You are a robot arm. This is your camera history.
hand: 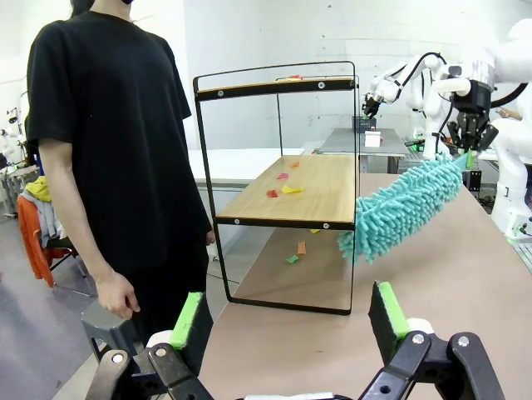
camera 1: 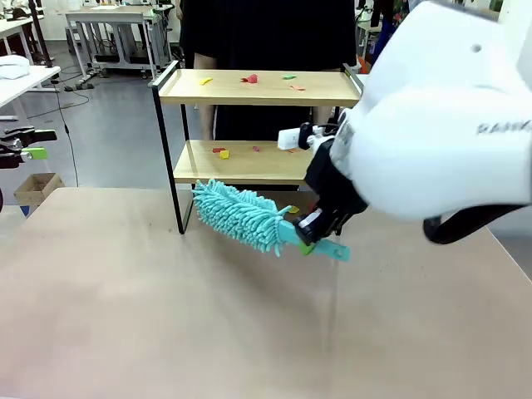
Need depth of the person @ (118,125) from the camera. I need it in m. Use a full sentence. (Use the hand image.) The person @ (118,125) sits 0.53 m from the camera.
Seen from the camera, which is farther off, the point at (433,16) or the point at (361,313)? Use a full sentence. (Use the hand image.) Of the point at (433,16) and the point at (361,313), the one with the larger depth is the point at (433,16).
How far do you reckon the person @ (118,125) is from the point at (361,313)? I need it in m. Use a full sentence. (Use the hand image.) Measured in 3D, the distance from the person @ (118,125) to the point at (361,313) is 0.56 m.
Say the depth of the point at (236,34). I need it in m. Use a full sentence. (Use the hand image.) The camera sees the point at (236,34) at a depth of 2.47 m.
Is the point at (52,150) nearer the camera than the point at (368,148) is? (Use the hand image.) yep
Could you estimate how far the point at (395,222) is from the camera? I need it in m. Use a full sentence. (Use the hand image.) Relative to the camera, the point at (395,222) sits at a depth of 0.46 m.
